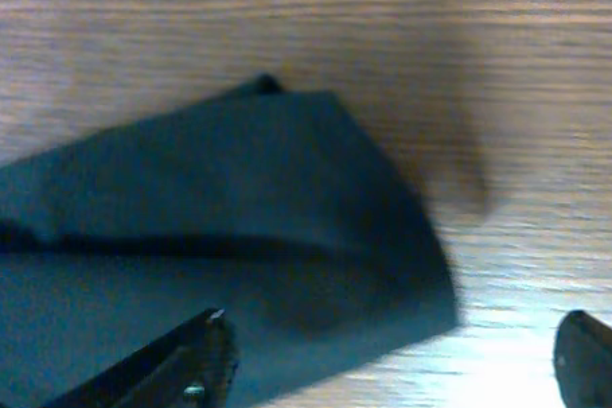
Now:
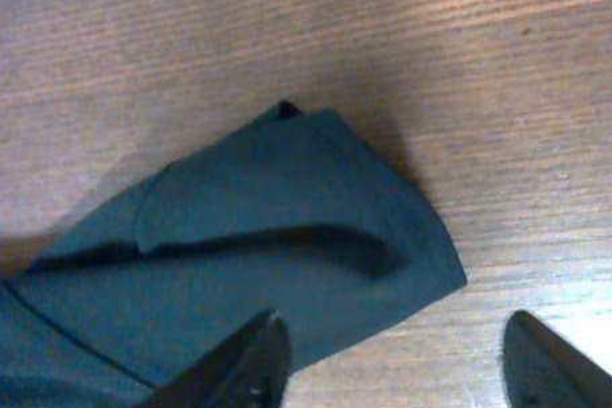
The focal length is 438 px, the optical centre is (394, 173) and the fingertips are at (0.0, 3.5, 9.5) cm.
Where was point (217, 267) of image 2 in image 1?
[135, 273]
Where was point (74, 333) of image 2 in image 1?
out of view
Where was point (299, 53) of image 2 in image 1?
[293, 19]
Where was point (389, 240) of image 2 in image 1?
[375, 266]
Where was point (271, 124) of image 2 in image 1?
[244, 99]
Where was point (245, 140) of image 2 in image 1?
[208, 114]
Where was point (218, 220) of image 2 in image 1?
[151, 212]
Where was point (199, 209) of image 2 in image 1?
[128, 194]
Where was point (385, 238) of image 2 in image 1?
[368, 260]
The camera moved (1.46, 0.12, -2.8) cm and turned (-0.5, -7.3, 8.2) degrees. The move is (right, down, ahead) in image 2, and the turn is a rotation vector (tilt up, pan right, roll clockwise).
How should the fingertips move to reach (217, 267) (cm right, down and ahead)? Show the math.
Same point in image 1: (135, 273)
Lens distortion: small
Corrected for the turn = (135, 273) rotated by (0.5, 7.3, -8.2) degrees = (221, 293)
Shift in y = 293 - 267 = 26 px
Pixels from centre = 293 - 173 = 120 px
Depth = (focal length * move down - pixels from centre * move ahead) / shift = (438 * 0.12 - 120 * (-2.8)) / 26 = (52.56 - (-336)) / 26 = 388.56 / 26 = 14.9 cm
Right of the camera = (x - centre x) * depth / focal length = (217 - 394) * 14.9 / 438 = -6.0 cm
Down from the camera = (y - centre y) * depth / focal length = (267 - 173) * 14.9 / 438 = 3.2 cm
Offset = (right, down, depth) - fingertips = (-6.0, 3.2, 14.9) - (0.0, 3.5, 9.5) = (-6.0, -0.3, 5.4) cm
Between the fingers? no
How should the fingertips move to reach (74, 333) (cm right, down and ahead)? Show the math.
Same point in image 1: out of view, so can't triangulate
Depth by eye ~ 15.1 cm
Right of the camera ~ -11.2 cm
Down from the camera ~ 5.6 cm
Offset = (right, down, depth) - fingertips = (-11.2, 5.6, 15.1) - (0.0, 3.5, 9.5) = (-11.2, 2.1, 5.6) cm
Between the fingers? no
